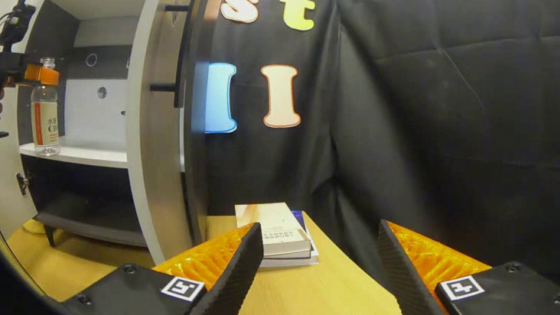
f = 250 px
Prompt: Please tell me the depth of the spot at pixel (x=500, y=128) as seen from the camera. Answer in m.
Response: 0.452

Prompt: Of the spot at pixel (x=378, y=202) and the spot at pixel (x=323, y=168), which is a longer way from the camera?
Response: spot at pixel (x=323, y=168)

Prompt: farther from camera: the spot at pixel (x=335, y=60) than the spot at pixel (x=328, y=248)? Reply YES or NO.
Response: YES

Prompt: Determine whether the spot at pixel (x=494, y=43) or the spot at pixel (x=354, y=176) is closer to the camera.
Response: spot at pixel (x=494, y=43)

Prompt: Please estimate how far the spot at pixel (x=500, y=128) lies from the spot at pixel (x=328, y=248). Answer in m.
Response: 0.674

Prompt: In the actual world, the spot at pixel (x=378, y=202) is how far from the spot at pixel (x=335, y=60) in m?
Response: 0.796

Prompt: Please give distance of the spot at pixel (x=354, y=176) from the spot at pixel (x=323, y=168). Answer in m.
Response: 0.158

